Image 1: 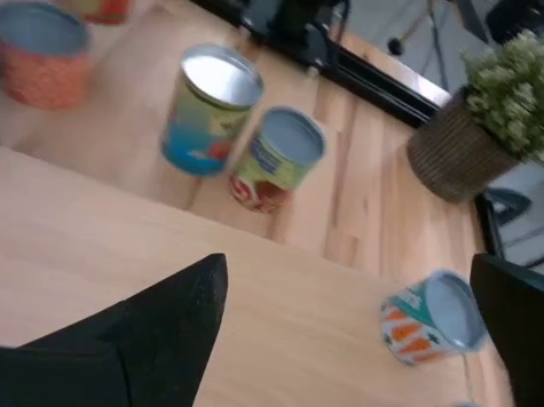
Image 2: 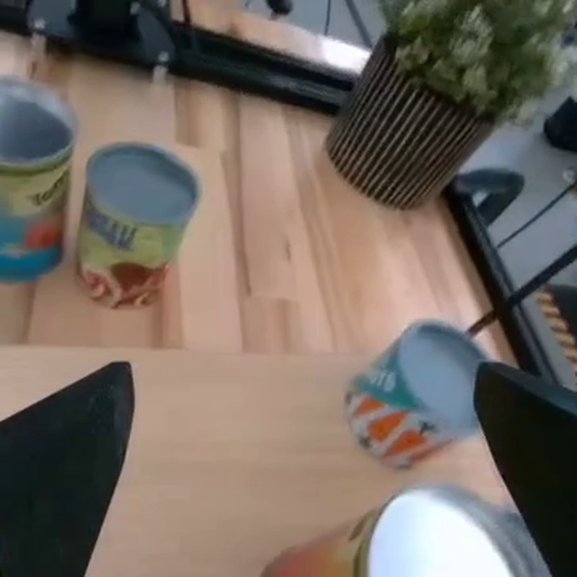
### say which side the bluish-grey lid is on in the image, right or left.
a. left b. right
a

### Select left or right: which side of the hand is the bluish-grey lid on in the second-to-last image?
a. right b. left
b

